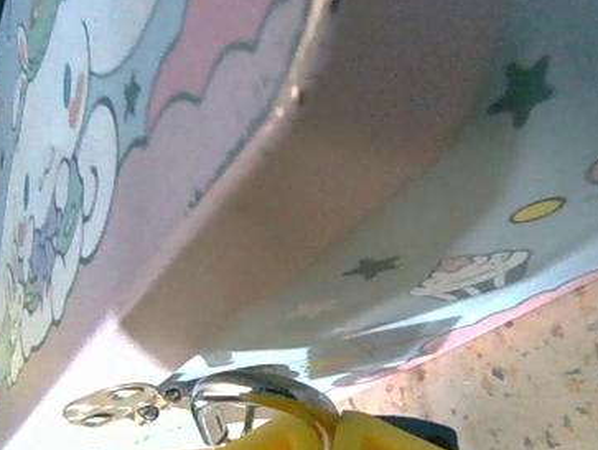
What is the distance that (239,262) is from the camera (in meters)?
0.06

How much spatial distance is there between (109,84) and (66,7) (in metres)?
0.04

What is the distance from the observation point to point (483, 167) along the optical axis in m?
0.06

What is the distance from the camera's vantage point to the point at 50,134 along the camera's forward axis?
11.1cm

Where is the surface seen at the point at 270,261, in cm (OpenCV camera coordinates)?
(-0.3, 0.3, 6.1)

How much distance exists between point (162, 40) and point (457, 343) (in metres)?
0.08

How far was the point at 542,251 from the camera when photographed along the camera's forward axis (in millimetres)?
81

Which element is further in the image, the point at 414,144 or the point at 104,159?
the point at 104,159

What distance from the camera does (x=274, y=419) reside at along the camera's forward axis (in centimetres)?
8.9

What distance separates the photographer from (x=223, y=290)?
0.07 metres

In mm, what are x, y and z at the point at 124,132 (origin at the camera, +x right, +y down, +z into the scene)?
(-20, -10, 73)

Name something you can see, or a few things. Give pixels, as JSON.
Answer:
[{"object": "small metal ring", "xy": [266, 383]}]

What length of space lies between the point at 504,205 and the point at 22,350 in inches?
3.62

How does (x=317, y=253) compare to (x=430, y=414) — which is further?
(x=430, y=414)

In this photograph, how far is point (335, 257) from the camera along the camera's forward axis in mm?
64

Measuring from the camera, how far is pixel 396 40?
1.79 inches

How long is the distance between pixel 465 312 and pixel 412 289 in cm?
2.3

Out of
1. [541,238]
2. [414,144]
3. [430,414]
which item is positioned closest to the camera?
[414,144]
